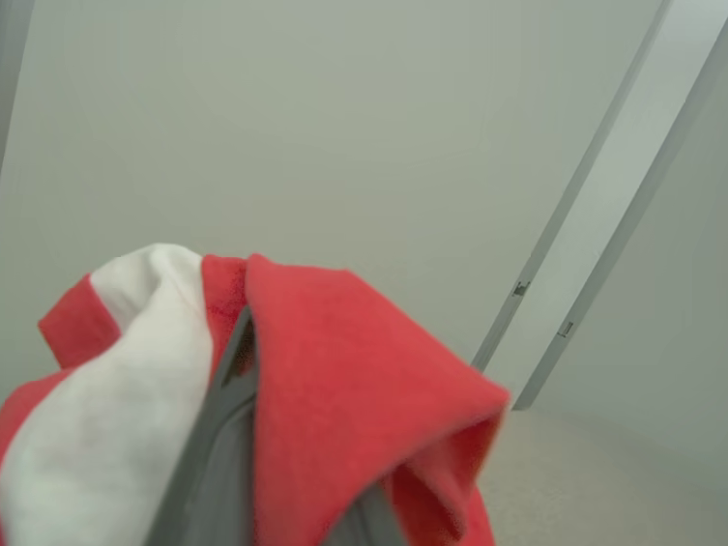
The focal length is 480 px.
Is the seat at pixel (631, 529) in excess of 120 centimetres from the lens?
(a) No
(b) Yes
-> (a)
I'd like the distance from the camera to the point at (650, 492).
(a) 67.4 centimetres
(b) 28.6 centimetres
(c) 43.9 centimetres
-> (a)
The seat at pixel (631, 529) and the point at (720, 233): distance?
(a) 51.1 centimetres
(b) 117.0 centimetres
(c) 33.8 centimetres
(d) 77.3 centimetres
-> (a)
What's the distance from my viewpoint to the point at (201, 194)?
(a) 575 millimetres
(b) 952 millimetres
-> (a)
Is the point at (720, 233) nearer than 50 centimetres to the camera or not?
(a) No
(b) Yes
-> (a)
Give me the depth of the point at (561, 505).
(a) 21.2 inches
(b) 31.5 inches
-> (a)
